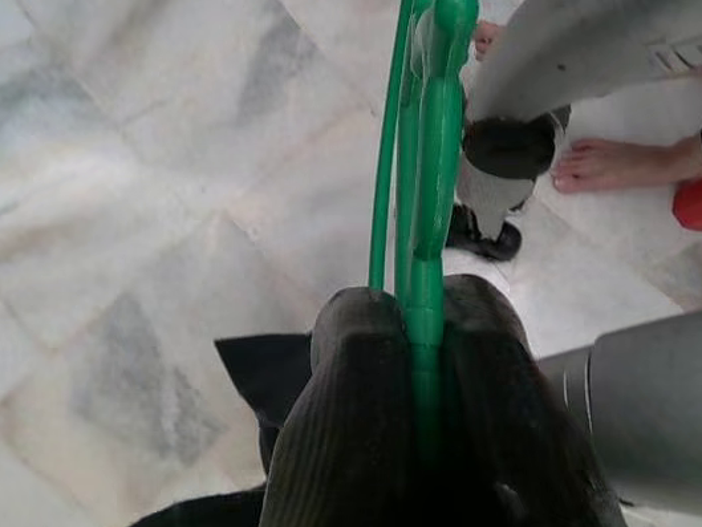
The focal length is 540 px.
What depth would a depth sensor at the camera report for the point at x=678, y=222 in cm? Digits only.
84.2
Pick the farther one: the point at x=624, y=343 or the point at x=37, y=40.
point at x=37, y=40
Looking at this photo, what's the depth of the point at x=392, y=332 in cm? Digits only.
7.1
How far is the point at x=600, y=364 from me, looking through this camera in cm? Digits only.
25.0
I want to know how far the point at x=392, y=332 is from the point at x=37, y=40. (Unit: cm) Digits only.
93.7
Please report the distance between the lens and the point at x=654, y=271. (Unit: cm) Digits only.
82.5
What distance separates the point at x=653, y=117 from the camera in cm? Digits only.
88.0
